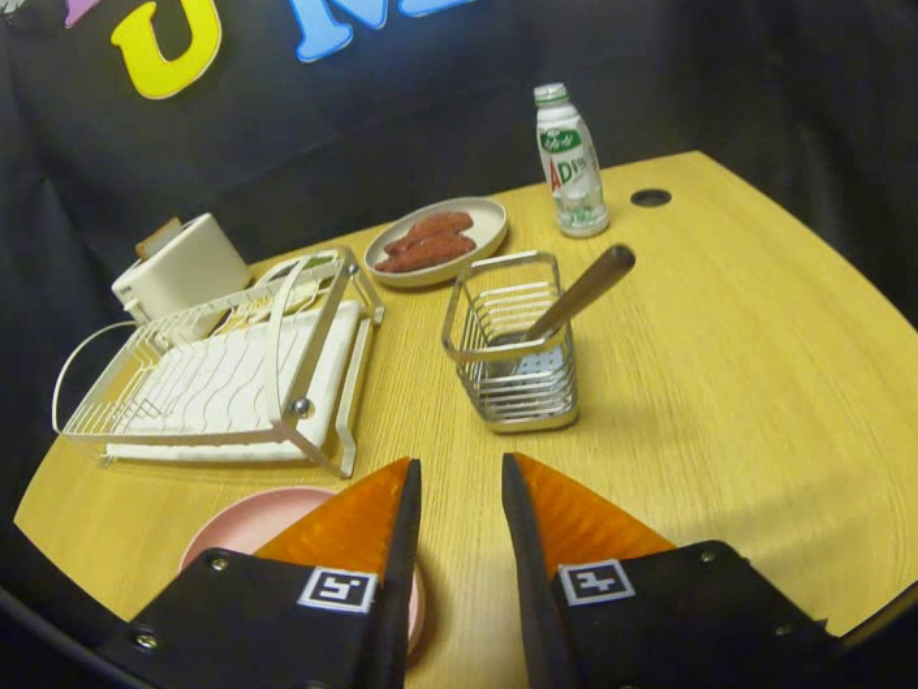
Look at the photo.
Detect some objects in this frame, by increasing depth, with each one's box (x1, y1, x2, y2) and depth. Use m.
- brown handled utensil: [517, 244, 635, 341], 0.167 m
- pink plate: [181, 486, 423, 653], 0.240 m
- white dish rack: [51, 246, 384, 478], 0.268 m
- white bottle: [534, 83, 609, 237], 0.425 m
- reddish brown food: [374, 232, 475, 274], 0.555 m
- white plate: [362, 197, 508, 288], 0.590 m

